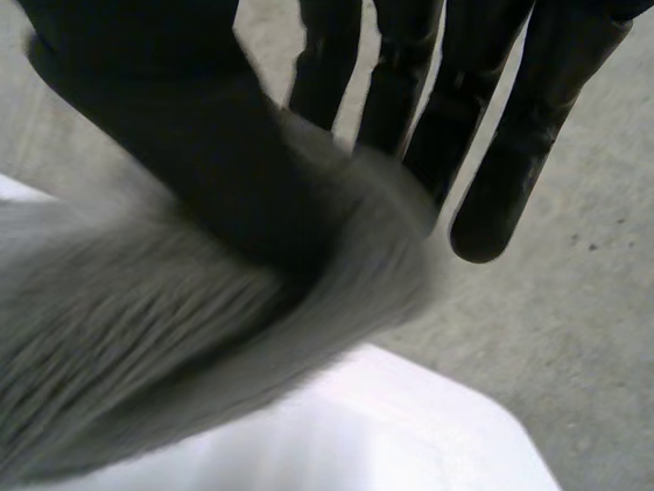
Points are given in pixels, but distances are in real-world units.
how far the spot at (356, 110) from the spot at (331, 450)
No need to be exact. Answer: 35 cm
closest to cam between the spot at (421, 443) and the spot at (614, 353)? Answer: the spot at (421, 443)
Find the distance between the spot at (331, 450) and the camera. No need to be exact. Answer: 29 cm
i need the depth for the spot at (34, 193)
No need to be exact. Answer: 54 cm
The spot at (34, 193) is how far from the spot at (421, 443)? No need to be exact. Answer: 50 cm
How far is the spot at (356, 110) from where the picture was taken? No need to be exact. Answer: 50 cm
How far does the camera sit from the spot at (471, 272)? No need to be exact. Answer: 52 cm
